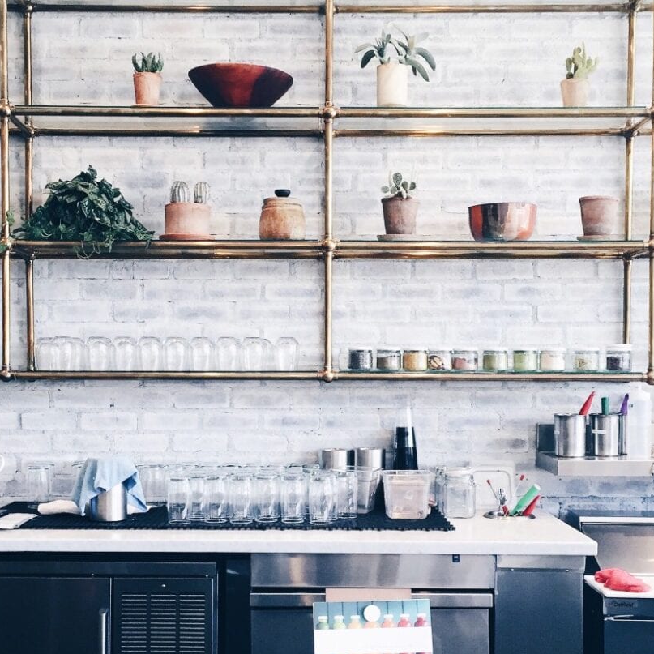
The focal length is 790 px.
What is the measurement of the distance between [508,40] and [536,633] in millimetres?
2299

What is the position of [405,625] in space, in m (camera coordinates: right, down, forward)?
(0.12, 0.45, 1.19)

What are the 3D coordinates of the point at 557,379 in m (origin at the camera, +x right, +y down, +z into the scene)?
(0.87, 0.20, 3.00)

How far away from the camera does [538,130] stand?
3.23 m

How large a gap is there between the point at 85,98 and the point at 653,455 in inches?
107

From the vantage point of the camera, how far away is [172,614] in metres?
2.50

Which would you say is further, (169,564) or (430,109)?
(430,109)

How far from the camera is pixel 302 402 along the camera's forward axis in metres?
3.26

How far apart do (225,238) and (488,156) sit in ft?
3.75

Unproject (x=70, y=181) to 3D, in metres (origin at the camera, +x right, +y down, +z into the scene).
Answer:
(-0.94, -0.53, 2.89)

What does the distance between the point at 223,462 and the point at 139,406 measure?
1.36ft

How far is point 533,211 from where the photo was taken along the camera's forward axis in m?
3.00

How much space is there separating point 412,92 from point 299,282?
92 centimetres

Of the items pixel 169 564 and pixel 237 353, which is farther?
pixel 237 353

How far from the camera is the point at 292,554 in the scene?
99.4 inches

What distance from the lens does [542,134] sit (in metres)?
3.28

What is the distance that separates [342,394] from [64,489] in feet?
3.98

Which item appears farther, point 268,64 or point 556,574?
point 268,64

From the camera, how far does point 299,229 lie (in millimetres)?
3010

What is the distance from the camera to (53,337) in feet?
10.7

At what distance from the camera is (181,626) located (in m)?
2.50
